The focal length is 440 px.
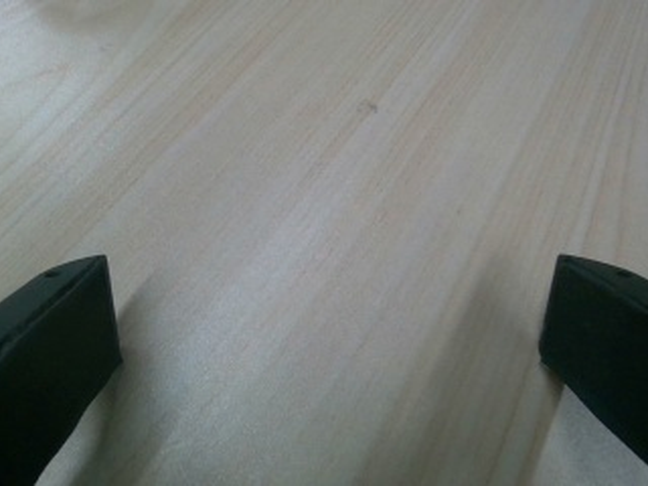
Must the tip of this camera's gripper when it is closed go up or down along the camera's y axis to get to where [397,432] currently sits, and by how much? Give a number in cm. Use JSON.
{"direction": "down", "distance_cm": 3.2}

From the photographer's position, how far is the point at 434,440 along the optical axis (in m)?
0.093

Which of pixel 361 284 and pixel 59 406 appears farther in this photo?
pixel 361 284

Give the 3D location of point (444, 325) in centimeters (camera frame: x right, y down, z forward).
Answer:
(2.8, 1.9, 10.4)

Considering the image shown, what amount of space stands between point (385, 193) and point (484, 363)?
0.158 ft

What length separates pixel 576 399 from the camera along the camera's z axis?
100mm

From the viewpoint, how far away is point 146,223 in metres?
0.109

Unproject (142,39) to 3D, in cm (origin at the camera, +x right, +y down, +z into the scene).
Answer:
(-5.9, -6.7, 13.8)

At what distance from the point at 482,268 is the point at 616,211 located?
43 mm

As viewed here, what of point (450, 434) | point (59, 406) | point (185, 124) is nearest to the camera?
point (59, 406)

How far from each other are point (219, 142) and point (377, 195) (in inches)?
1.83

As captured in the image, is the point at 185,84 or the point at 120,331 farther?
the point at 185,84

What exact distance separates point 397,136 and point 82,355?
0.098 metres

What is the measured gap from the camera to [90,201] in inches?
4.33

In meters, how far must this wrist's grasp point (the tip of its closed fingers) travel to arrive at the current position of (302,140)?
0.039

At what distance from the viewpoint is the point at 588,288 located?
3.16 inches

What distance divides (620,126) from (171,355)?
14.2 centimetres

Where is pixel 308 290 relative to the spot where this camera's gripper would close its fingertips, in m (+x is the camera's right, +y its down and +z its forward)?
(-0.003, 0.004, -0.009)

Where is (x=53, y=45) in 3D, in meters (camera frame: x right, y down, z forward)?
(-0.087, -0.064, 0.134)

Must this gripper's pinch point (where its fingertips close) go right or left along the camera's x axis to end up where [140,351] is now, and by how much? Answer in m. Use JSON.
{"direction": "left", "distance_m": 0.040}

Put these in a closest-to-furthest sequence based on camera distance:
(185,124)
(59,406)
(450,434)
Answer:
(59,406), (450,434), (185,124)

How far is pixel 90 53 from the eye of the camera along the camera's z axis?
0.133 metres

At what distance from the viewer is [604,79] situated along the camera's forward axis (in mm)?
147

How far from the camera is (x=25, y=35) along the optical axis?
135 mm

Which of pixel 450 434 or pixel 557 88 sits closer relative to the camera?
pixel 450 434

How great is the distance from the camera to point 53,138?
0.386 ft
